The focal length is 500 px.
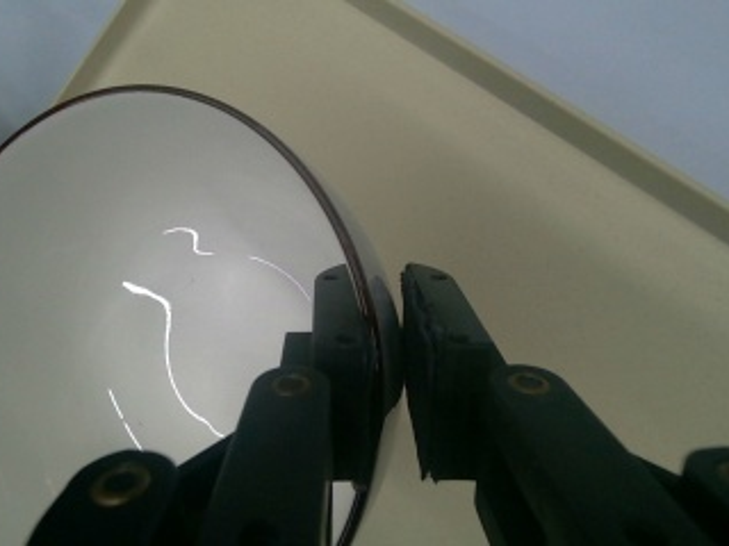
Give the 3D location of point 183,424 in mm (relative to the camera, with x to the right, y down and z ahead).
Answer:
(-50, 42, 134)

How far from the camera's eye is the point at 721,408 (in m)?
0.180

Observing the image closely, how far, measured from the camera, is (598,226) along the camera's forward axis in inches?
7.71

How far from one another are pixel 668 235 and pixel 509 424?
163 mm

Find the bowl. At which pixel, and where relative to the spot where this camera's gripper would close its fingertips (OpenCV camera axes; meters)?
(105, 342), offset (-0.069, 0.011, 0.010)

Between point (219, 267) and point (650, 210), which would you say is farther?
point (650, 210)

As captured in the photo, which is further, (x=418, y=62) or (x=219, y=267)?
(x=418, y=62)

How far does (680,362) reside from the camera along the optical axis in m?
0.184

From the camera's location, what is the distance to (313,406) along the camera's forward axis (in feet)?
0.202

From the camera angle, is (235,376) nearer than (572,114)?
Yes

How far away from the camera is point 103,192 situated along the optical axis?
0.098 meters

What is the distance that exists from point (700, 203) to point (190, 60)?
23.7 cm

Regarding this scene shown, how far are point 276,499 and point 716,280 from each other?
0.633 feet

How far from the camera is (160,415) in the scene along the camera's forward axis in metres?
0.132

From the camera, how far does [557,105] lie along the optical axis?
193 millimetres

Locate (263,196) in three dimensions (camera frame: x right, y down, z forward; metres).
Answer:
(-0.020, -0.015, 0.098)

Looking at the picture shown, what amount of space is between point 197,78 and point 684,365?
0.821 ft

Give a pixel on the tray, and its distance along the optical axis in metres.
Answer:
(561, 228), 0.199 metres

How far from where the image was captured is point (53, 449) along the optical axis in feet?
0.415
